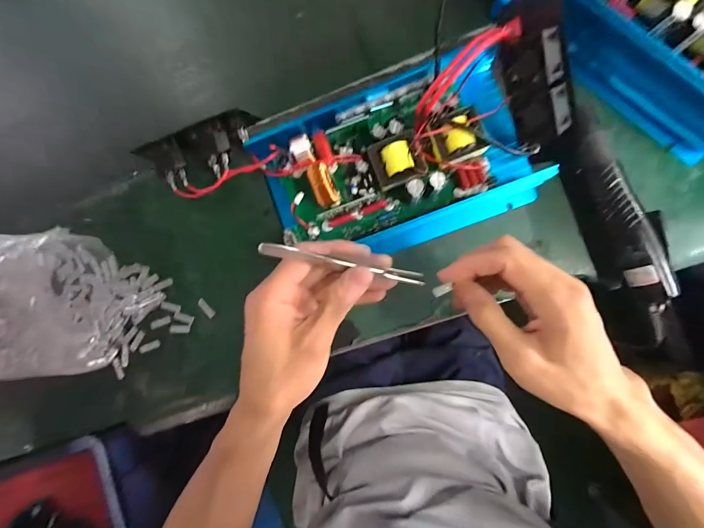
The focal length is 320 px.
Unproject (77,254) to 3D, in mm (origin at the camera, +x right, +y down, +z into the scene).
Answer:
(-347, -12, 401)

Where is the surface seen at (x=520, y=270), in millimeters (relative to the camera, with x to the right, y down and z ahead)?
(104, 4, 195)

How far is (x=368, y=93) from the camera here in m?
0.322

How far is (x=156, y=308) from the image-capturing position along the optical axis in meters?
0.384

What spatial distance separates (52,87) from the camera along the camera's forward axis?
1.163 m

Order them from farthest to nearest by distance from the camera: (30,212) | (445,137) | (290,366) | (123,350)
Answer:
(30,212), (123,350), (445,137), (290,366)

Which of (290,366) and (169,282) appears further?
(169,282)

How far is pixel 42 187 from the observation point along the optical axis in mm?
1048

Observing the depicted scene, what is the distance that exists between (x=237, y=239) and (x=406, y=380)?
312 mm

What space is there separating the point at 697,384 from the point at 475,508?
88.7cm

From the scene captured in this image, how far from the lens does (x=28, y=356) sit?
390 millimetres

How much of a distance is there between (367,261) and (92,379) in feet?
1.738

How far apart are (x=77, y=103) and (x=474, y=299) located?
5.402 ft

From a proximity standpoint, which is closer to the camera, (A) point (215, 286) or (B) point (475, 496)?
(B) point (475, 496)

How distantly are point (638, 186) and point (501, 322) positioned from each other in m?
0.265

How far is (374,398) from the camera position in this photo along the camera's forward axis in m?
0.432

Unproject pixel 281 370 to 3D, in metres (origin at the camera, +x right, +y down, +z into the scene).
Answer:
(-0.045, 0.068, 0.204)

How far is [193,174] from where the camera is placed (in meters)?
0.359

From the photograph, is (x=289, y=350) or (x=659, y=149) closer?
(x=289, y=350)

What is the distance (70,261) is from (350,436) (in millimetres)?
420

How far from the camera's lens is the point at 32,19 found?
1059mm

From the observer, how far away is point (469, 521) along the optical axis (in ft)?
0.964

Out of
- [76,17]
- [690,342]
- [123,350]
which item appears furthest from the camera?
[76,17]
